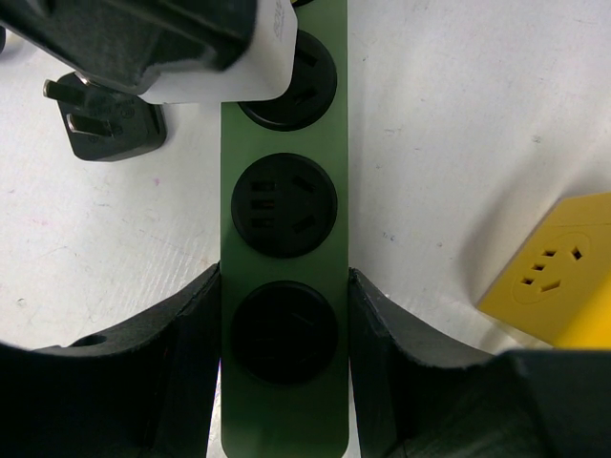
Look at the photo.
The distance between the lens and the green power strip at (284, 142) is 13.3 cm.
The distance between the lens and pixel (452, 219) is 15.7 cm.
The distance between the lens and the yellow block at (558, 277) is 11.9 cm.
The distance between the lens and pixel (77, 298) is 16.5 cm.
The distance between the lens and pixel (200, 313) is 10.0 cm.
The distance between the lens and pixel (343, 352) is 13.0 cm.
